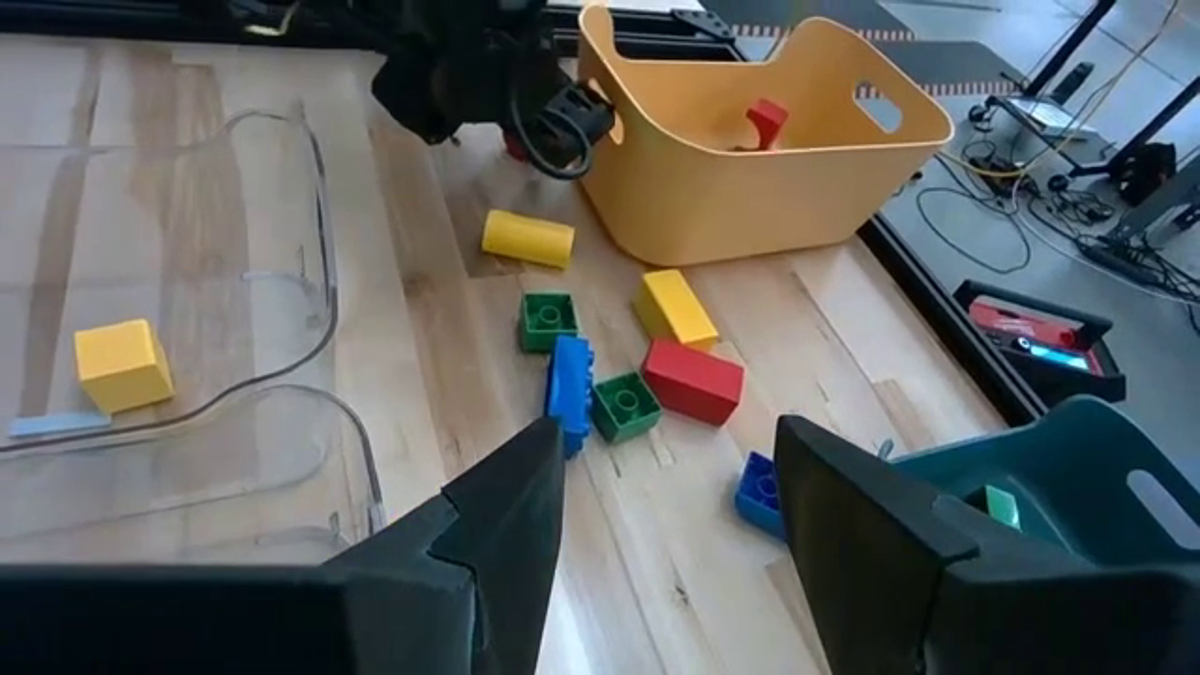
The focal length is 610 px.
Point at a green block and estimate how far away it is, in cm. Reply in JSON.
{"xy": [627, 411], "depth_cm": 34.9}
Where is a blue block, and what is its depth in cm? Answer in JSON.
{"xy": [756, 497], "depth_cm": 33.5}
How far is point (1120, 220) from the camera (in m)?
2.644
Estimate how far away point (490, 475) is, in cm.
7.9
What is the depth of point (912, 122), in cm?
48.2
